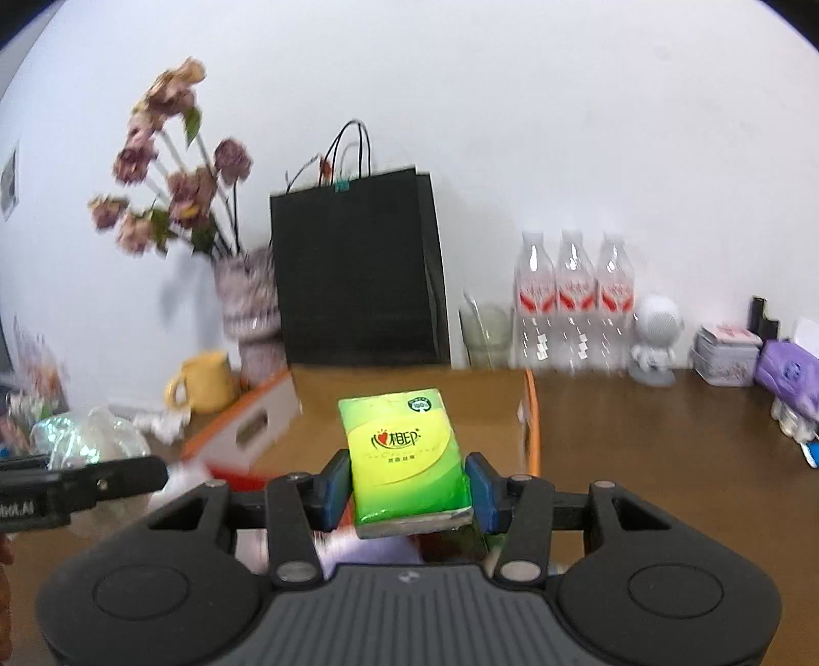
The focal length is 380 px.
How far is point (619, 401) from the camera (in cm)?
47.8
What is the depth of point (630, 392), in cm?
49.7
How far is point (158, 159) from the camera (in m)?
0.656
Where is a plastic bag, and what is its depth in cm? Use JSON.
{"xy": [87, 436], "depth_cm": 13.6}
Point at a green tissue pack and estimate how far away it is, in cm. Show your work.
Location: (405, 451)
Endpoints: (351, 462), (457, 446)
Size in pixels = sqrt((457 - 351)^2 + (462 - 446)^2) = 107 px
Actual size ≈ 3.9 cm
Depth = focal length * actual size / size in pixels = 380 * 3.9 / 107 = 13.9 cm
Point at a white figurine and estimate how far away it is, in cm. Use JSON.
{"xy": [655, 338], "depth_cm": 49.4}
